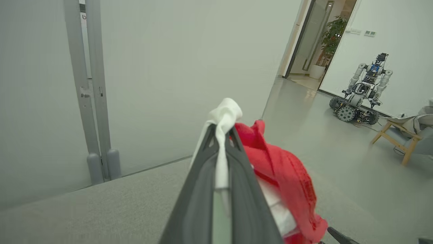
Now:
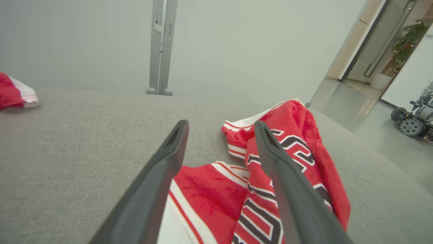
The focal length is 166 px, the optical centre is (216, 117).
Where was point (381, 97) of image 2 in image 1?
[319, 87]
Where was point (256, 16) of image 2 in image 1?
[195, 58]
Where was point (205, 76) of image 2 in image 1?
[153, 124]
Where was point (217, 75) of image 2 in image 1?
[165, 120]
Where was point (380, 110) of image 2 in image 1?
[320, 100]
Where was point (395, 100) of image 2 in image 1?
[331, 89]
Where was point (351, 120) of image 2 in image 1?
[298, 115]
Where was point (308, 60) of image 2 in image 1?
[252, 84]
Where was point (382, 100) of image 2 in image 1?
[321, 90]
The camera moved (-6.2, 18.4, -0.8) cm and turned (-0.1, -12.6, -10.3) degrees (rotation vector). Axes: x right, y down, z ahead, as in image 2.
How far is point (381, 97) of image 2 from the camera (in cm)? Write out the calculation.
In image 1: (319, 87)
Lens distortion: too large to triangulate
Estimated depth ~ 288.9 cm
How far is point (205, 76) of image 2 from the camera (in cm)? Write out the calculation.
In image 1: (153, 124)
Lens distortion: small
Corrected for the turn = (153, 124) rotated by (0.1, 12.6, 10.3) degrees = (192, 116)
Parallax in y = 116 - 76 = 40 px
Pixels from centre = 116 - 117 = -1 px
Depth = (focal length * move down - pixels from centre * move ahead) / parallax = (166 * 18.4 - (-1) * (-0.8)) / 40 = (3054.4 - 0.8) / 40 = 3053.6 / 40 = 76.3 cm
